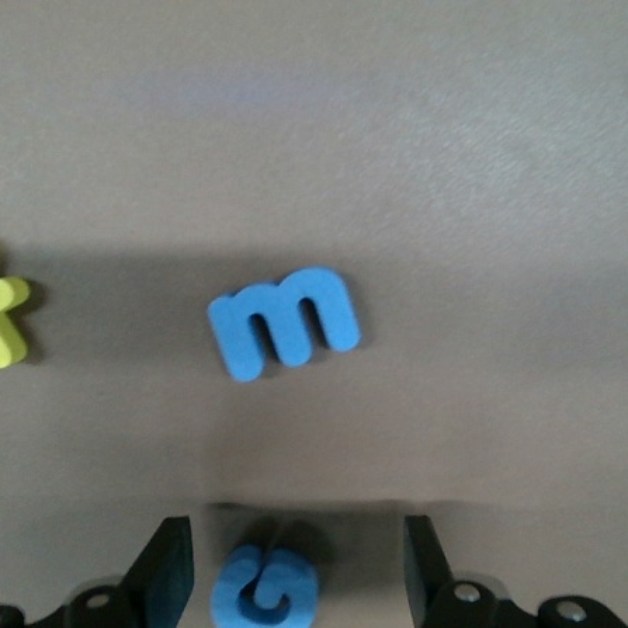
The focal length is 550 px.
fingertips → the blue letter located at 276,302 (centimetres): 7.2
